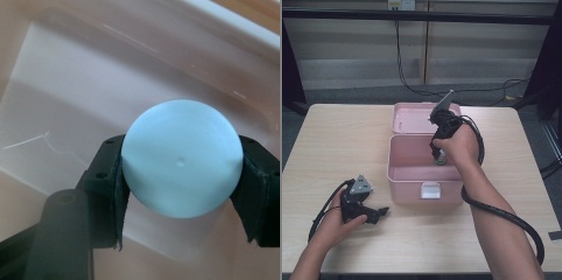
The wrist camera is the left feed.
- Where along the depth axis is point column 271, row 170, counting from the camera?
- 7.2 cm.
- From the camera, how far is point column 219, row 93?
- 18.7 cm.
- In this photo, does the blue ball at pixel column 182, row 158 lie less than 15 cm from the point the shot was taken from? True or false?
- True.
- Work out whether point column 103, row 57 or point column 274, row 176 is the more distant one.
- Point column 103, row 57.
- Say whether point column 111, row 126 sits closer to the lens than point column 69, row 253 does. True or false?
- False.
